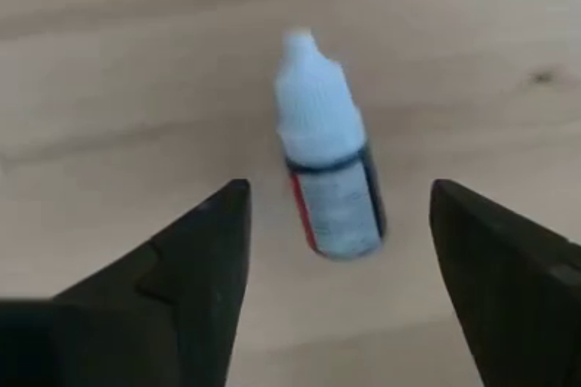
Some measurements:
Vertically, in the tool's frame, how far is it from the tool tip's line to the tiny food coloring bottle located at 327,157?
0.016 meters up
